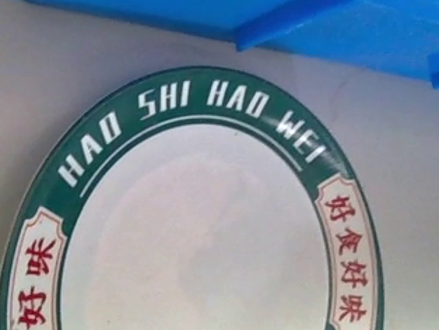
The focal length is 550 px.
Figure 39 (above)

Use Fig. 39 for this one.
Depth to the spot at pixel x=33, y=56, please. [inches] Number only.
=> 7.6
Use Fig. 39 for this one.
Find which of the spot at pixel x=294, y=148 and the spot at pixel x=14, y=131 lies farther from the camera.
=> spot at pixel x=294, y=148
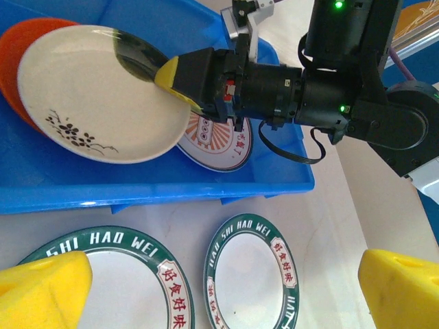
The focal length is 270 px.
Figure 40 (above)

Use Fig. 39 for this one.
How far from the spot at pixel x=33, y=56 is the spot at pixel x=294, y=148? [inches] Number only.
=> 4.8
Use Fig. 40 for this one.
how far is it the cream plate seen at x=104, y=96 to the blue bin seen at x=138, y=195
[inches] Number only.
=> 5.1
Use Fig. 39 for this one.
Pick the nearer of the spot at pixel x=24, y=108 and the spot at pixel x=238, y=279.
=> spot at pixel x=24, y=108
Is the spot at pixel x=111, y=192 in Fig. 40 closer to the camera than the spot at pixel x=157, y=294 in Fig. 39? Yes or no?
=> yes
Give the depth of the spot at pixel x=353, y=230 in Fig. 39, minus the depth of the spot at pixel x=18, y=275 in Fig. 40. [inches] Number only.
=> 7.6
